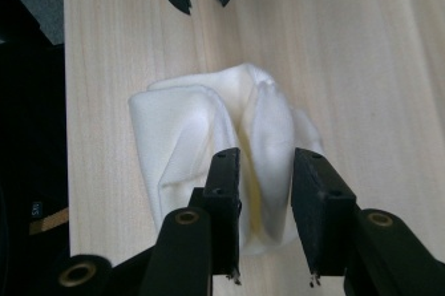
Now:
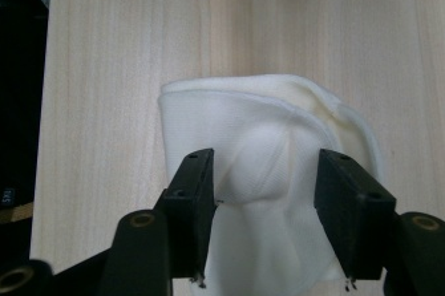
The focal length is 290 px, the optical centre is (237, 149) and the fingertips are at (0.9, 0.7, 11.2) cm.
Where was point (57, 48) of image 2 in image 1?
[75, 63]
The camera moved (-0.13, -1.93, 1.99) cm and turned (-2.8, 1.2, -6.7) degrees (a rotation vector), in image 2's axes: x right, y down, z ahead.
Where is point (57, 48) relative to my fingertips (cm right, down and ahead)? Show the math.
Same point in image 1: (75, 63)
Lens distortion: small
Corrected for the turn = (75, 63) rotated by (2.8, -1.2, 6.7) degrees = (76, 27)
Parallax in y = 27 - 48 = -21 px
Pixels from centre = 27 - 149 = -122 px
Depth = (focal length * move down - pixels from centre * move ahead) / parallax = (290 * (-1.93) - (-122) * 1.99) / (-21) = (-559.7 - (-242.78)) / (-21) = -316.92 / (-21) = 15.1 cm
Right of the camera: about -9.5 cm
Down from the camera: about -5.4 cm
Offset = (right, down, depth) - fingertips = (-9.5, -5.4, 15.1) - (0.9, 0.7, 11.2) = (-10.4, -6.1, 3.9) cm
Is that point where the fingertips would close? no
